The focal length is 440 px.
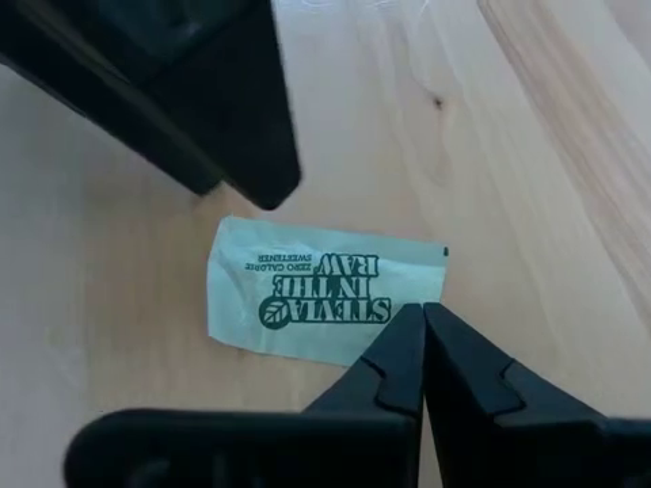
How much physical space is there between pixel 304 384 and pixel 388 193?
0.190 ft

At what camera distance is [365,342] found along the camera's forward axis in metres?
0.110

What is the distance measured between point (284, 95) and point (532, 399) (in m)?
0.070

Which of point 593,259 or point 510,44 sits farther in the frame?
point 510,44

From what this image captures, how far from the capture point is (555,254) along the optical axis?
0.117 meters

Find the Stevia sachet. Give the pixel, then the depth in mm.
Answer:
(323, 290), 114 mm

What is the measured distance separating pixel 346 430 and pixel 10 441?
111mm

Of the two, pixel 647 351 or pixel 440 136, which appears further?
pixel 440 136

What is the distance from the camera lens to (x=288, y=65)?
149mm

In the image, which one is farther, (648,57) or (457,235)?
(648,57)

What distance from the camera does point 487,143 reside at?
132mm

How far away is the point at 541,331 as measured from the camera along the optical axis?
0.357 ft

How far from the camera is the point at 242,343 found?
111 mm

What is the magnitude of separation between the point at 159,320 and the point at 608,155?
13.9cm

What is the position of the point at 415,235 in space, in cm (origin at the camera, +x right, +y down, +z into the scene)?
(2.5, -0.3, 12.2)

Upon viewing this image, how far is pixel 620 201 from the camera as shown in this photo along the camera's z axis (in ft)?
0.398

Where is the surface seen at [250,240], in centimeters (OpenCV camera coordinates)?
(-2.0, -0.1, 12.1)

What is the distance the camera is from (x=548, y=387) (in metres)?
0.062
